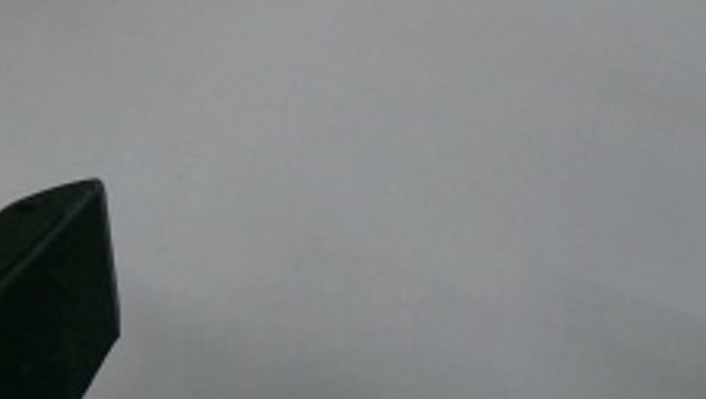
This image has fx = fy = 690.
Operator: What's the distance from my viewpoint to the point at x=308, y=17?
Robot: Roughly 8.3 in.
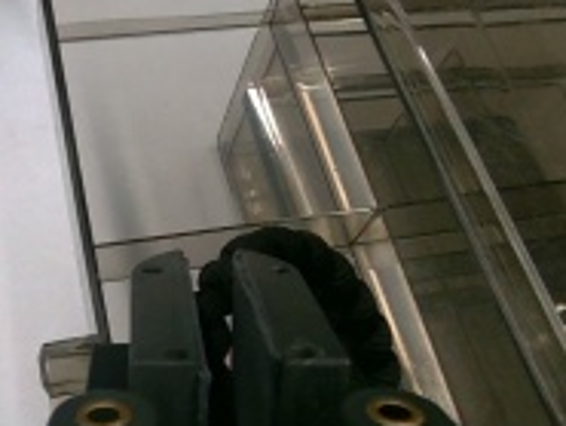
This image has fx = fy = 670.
Operator: What's the distance from my viewpoint to the open drawer at pixel x=151, y=108?
Robot: Roughly 10.3 in.
